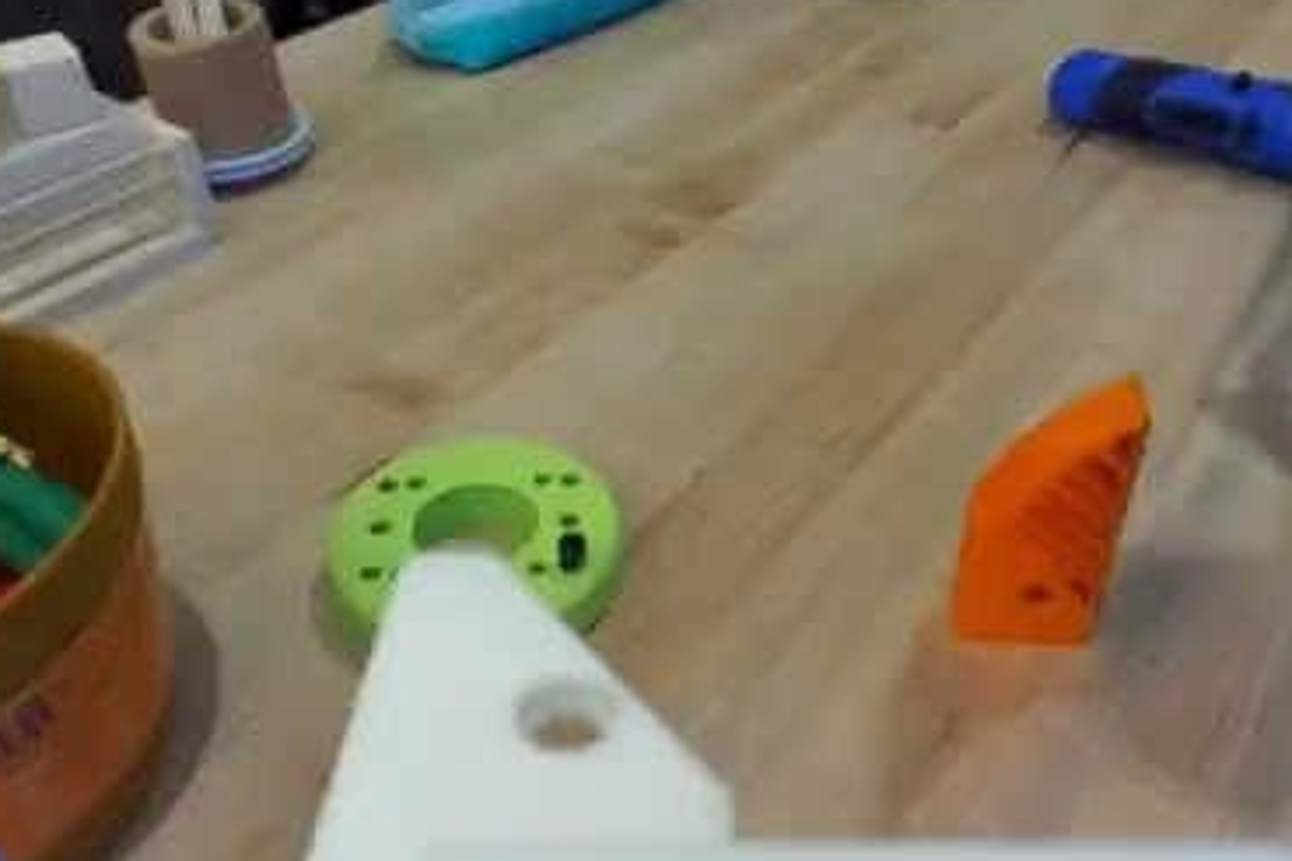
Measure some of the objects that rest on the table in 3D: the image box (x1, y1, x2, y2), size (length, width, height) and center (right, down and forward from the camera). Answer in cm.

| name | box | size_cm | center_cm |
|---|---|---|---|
| orange plastic wedge | [952, 378, 1152, 644] | [4.1, 1.5, 8.4] | [11.0, 2.9, 35.2] |

